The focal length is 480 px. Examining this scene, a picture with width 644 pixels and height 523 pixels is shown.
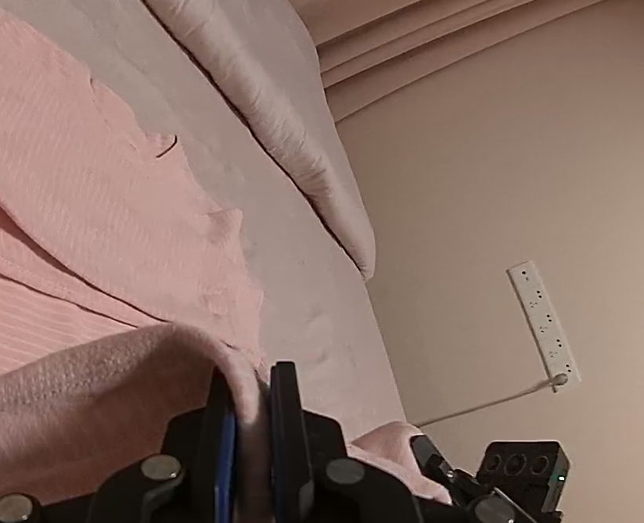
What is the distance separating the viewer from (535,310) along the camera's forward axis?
1383 millimetres

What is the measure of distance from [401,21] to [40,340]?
164.3 centimetres

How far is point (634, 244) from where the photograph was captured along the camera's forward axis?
1336mm

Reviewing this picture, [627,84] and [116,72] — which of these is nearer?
[116,72]

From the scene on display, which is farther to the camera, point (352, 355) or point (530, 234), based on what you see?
point (530, 234)

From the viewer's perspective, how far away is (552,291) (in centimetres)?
138.3

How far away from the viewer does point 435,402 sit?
138.7 cm

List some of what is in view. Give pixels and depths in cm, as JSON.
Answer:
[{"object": "pink ribbed garment", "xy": [45, 182], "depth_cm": 24.4}, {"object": "power strip", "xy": [542, 323], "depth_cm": 136.4}]

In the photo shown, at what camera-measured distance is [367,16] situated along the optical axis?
4.806ft

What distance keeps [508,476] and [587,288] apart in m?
1.209

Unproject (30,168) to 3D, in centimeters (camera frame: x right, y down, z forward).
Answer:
(-16.6, -5.4, 23.4)

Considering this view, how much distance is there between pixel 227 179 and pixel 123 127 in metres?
0.218

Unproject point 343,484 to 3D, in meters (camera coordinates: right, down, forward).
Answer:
(0.005, 0.039, 0.078)

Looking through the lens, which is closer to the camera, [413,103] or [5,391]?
[5,391]

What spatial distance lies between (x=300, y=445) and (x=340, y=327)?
0.709 meters

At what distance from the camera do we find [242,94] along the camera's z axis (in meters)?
0.686

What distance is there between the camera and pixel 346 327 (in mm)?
832

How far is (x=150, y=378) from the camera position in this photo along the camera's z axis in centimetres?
11.3
